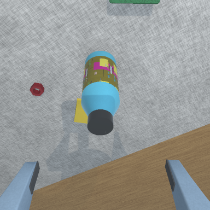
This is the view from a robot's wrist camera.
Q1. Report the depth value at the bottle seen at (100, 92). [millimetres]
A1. 278 mm

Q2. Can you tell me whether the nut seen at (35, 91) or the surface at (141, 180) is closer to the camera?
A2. The nut seen at (35, 91)

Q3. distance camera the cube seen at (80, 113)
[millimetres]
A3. 393 mm

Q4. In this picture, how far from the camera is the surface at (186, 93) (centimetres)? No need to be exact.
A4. 41 cm

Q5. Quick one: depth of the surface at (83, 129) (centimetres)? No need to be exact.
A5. 46 cm

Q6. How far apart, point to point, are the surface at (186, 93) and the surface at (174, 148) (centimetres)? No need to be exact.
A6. 142 cm

